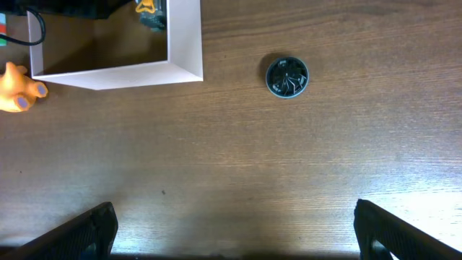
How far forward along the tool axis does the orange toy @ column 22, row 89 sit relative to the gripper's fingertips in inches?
11.2 inches in the pointing direction.
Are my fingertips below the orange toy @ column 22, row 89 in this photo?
Yes.
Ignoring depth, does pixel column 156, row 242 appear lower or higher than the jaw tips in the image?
Pixel column 156, row 242 is lower in the image.
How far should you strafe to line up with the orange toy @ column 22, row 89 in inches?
Should be 13.0 inches to the left.
